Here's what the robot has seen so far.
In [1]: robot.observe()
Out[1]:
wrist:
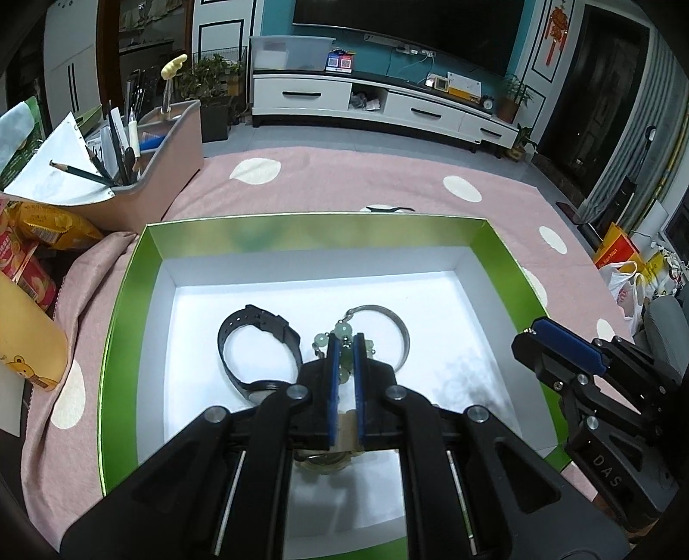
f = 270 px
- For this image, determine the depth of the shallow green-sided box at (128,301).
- 11.6 cm
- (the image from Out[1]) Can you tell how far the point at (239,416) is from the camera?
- 7.1 cm
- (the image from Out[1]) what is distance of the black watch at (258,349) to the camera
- 18.0 cm
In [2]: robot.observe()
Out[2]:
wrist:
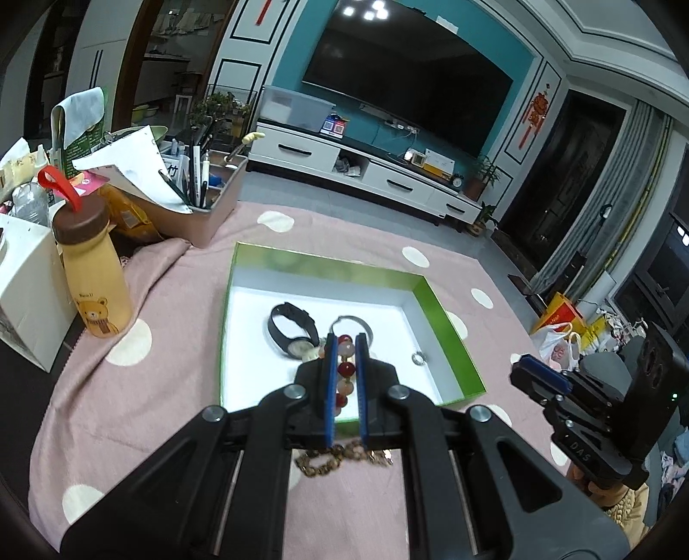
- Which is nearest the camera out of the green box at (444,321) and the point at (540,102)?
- the green box at (444,321)
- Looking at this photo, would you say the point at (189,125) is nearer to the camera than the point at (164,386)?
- nope
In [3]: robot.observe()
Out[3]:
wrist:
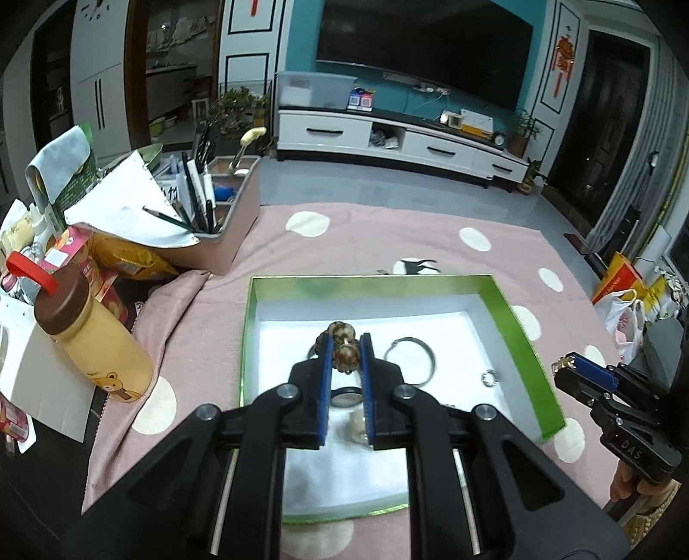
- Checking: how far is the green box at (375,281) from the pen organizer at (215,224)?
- 21.5 cm
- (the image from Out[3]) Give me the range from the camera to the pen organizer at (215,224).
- 31.1 cm
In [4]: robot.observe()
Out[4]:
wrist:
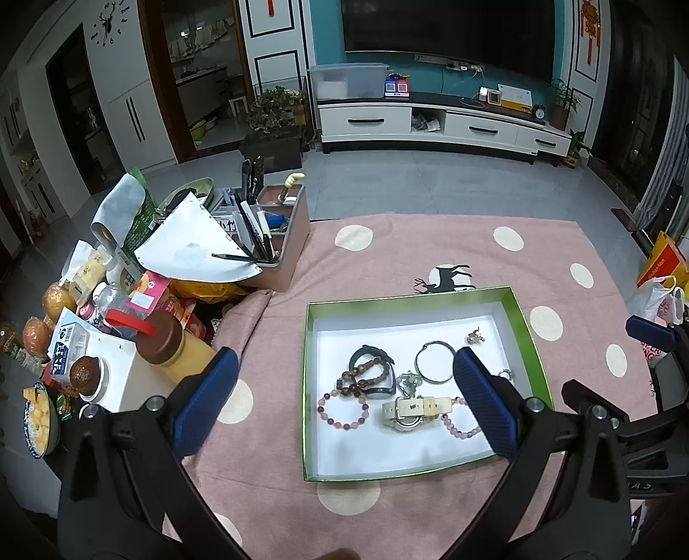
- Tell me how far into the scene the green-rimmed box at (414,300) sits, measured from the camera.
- 31.9 cm
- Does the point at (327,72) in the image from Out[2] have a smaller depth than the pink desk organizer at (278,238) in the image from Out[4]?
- nope
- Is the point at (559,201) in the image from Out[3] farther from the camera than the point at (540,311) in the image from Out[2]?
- yep
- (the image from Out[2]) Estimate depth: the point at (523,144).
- 204.9 cm
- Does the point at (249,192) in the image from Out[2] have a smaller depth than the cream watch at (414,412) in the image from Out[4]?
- nope
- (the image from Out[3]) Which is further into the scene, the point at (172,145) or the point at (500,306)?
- the point at (172,145)
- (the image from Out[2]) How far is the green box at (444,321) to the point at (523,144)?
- 281.0 cm
